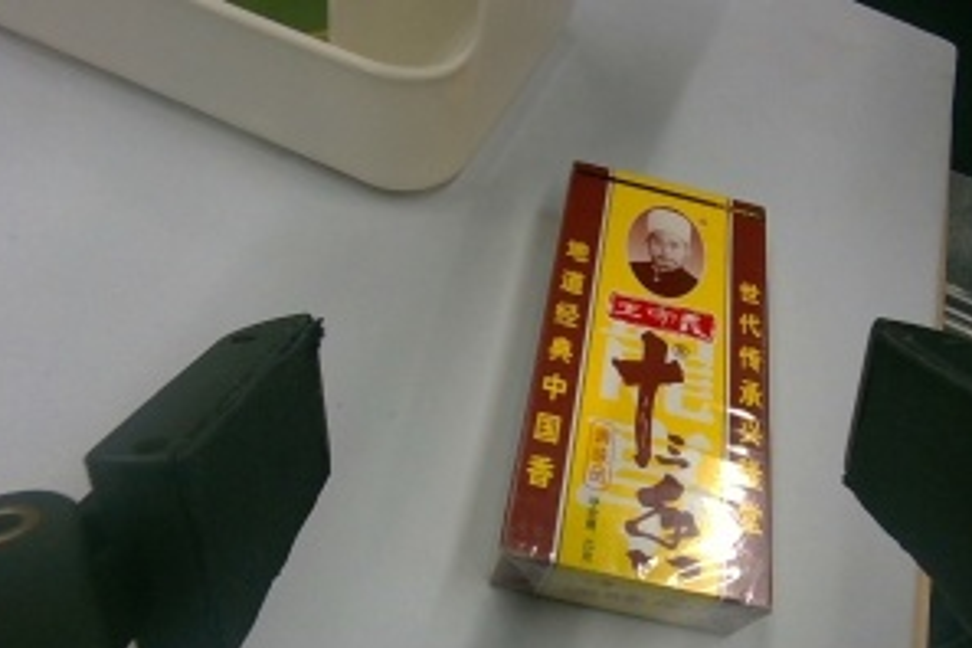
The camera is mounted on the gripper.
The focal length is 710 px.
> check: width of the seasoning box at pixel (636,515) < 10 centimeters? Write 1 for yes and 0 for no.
1
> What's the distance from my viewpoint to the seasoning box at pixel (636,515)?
Approximately 15.1 centimeters
